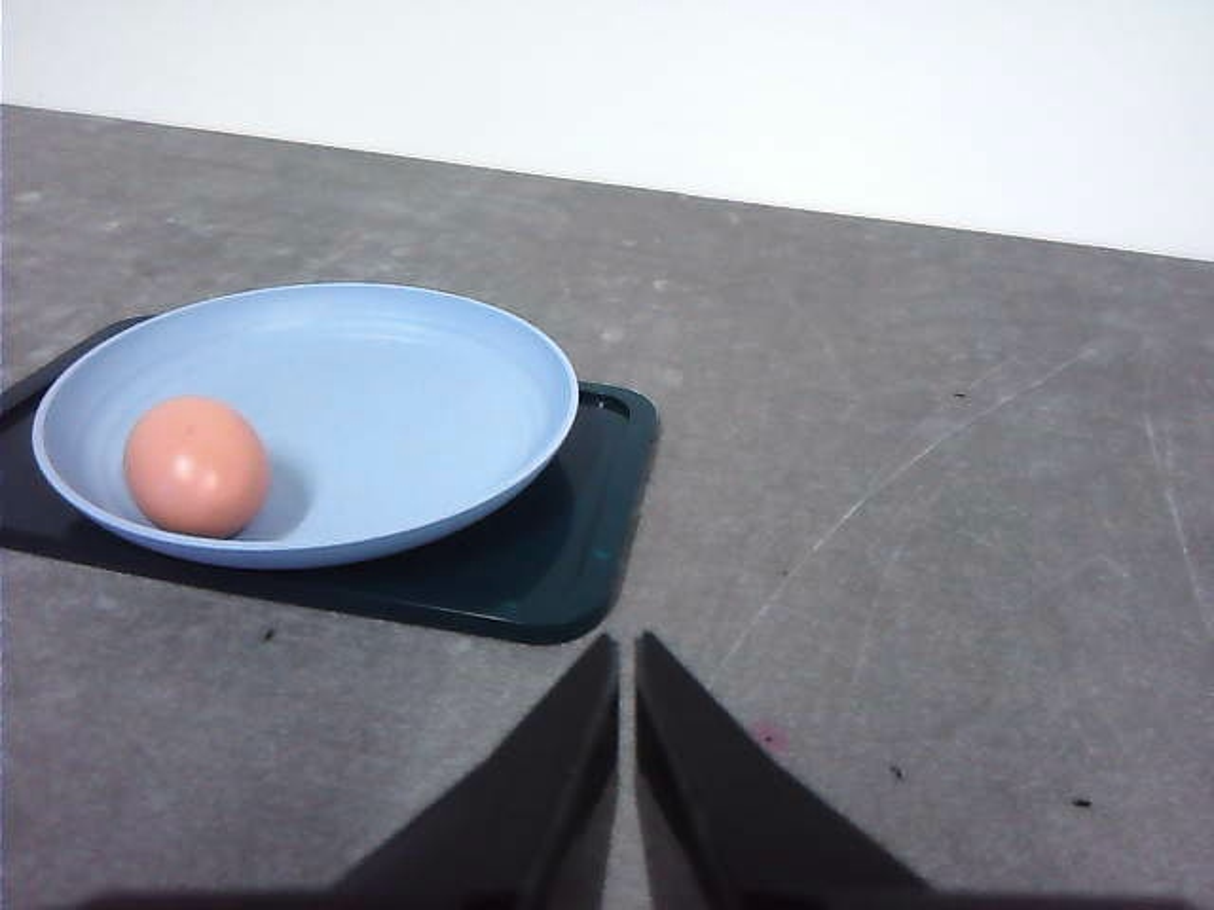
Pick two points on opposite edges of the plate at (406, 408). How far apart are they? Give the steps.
Physical size ≈ 18.8 cm
Opposite edges: (35, 426), (570, 426)
Size in pixels = 570 - 35 = 535 px
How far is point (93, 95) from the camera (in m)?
0.742
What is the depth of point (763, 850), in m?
0.070
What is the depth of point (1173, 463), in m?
0.411
